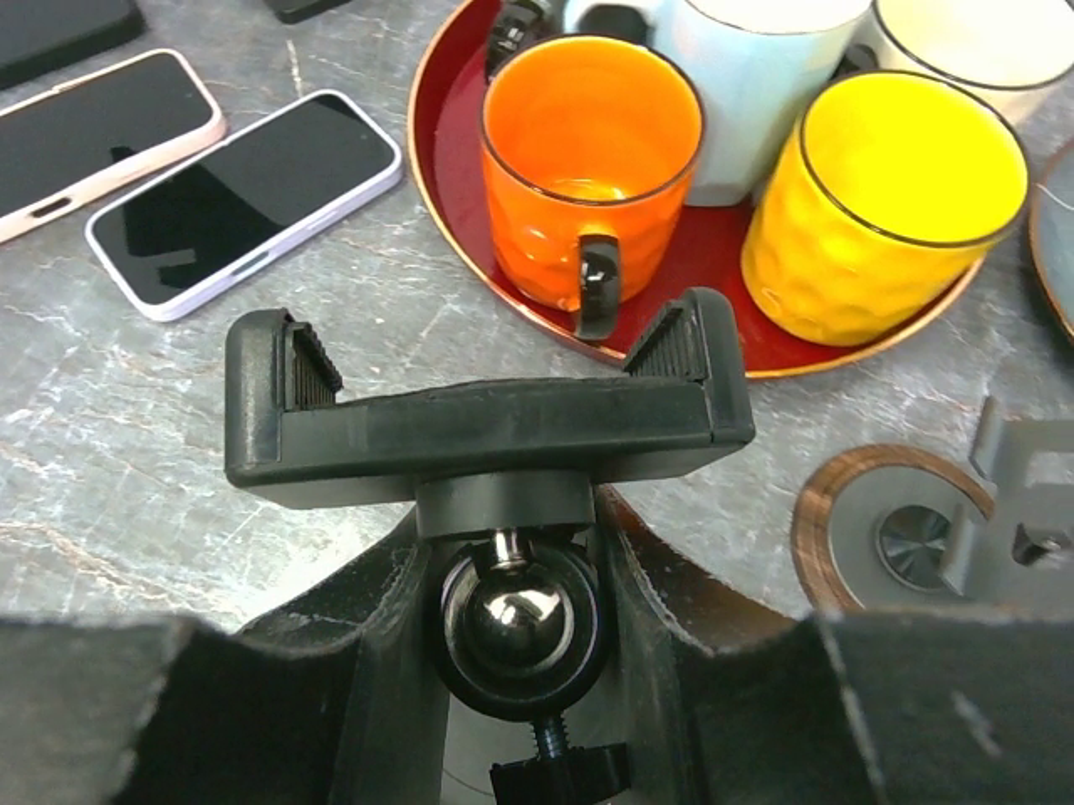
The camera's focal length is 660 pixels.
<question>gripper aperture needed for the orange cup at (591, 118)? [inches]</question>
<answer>3.1 inches</answer>
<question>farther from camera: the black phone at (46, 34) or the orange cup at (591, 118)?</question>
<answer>The black phone</answer>
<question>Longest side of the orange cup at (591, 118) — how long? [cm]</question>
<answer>11.1 centimetres</answer>
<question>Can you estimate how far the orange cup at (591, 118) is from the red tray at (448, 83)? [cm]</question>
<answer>11.4 centimetres</answer>
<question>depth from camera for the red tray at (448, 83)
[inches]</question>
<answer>14.5 inches</answer>
